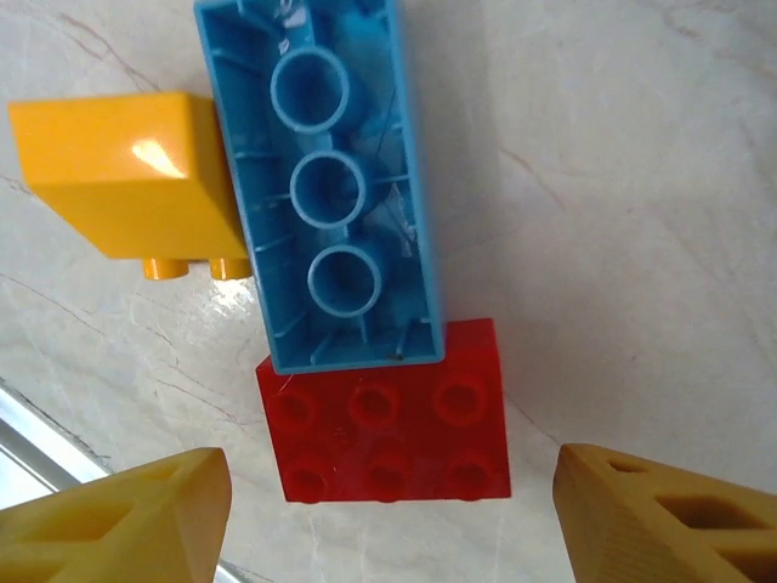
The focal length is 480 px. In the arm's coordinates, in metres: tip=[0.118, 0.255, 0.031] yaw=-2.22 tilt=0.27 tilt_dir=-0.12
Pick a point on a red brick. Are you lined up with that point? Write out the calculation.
Red brick: pixel (383, 425)
Going straight down, the gripper lands at: (390, 473)
Error right in the image ≈ -0.001 m
Error up in the image ≈ 0.011 m
Image right, in the arm's axes = (cos(yaw), sin(yaw)) = (cos(-2.22), sin(-2.22)) = (-0.605, -0.797)
Image up, in the arm's axes = (-sin(yaw), cos(yaw)) = (0.797, -0.605)
Move = error right · image right + error up · image up = -0.001 · (-0.605, -0.797) + 0.011 · (0.797, -0.605) = (0.009, -0.006) m
Target = tip + move = (0.118, 0.255) + (0.009, -0.006) = (0.127, 0.249) m
Length of the move = √(0.009² + (-0.006)²) = 0.011 m
Lined up (within 0.02 m)? 0.011 < 0.02, so yes
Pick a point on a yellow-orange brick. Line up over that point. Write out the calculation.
Yellow-orange brick: pixel (123, 176)
Going straight down, the gripper lands at: (390, 473)
Error right in the image ≈ -0.041 m
Error up in the image ≈ 0.057 m
Image right, in the arm's axes = (cos(yaw), sin(yaw)) = (cos(-2.22), sin(-2.22)) = (-0.605, -0.797)
Image up, in the arm's axes = (-sin(yaw), cos(yaw)) = (0.797, -0.605)
Move = error right · image right + error up · image up = -0.041 · (-0.605, -0.797) + 0.057 · (0.797, -0.605) = (0.070, -0.002) m
Target = tip + move = (0.118, 0.255) + (0.070, -0.002) = (0.188, 0.253) m
Length of the move = √(0.070² + (-0.002)²) = 0.070 m
Lined up already (within 0.02 m)? 0.070 ≥ 0.02, so no
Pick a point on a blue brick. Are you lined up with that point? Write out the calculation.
Blue brick: pixel (334, 196)
Going straight down, the gripper lands at: (390, 473)
Error right in the image ≈ -0.011 m
Error up in the image ≈ 0.054 m
Image right, in the arm's axes = (cos(yaw), sin(yaw)) = (cos(-2.22), sin(-2.22)) = (-0.605, -0.797)
Image up, in the arm's axes = (-sin(yaw), cos(yaw)) = (0.797, -0.605)
Move = error right · image right + error up · image up = -0.011 · (-0.605, -0.797) + 0.054 · (0.797, -0.605) = (0.050, -0.024) m
Target = tip + move = (0.118, 0.255) + (0.050, -0.024) = (0.168, 0.231) m
Length of the move = √(0.050² + (-0.024)²) = 0.055 m
Lined up (within 0.02 m)? 0.055 ≥ 0.02, so no
